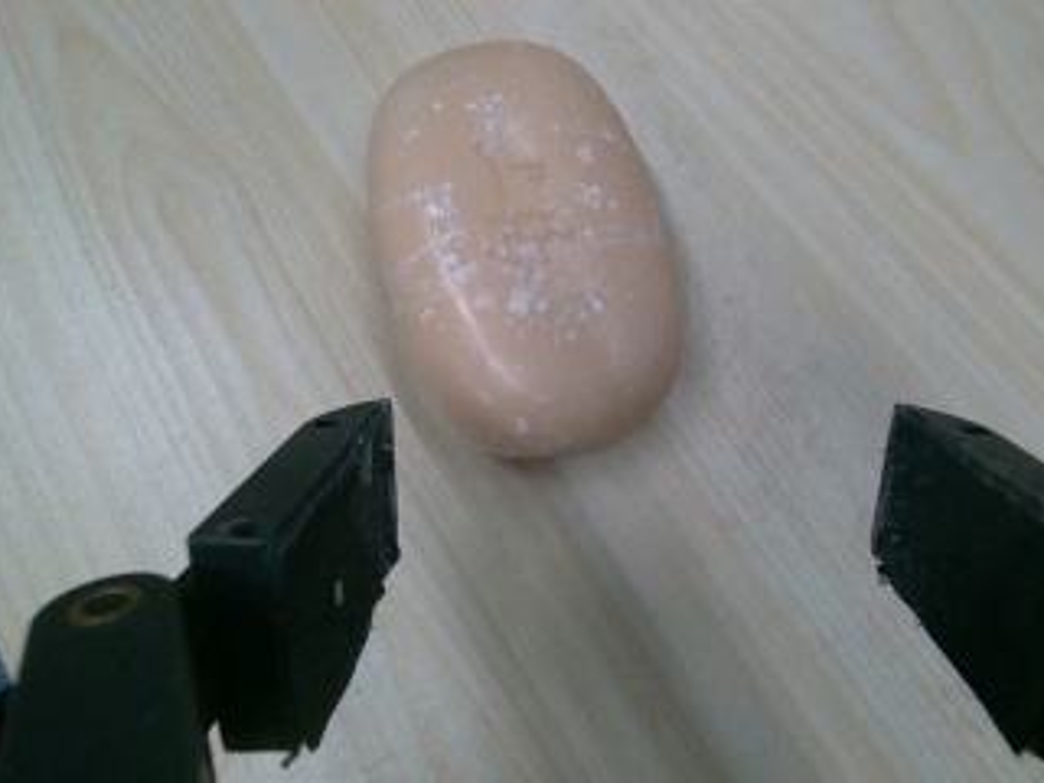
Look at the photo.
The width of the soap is 6 centimetres.
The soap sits 14 centimetres from the camera.
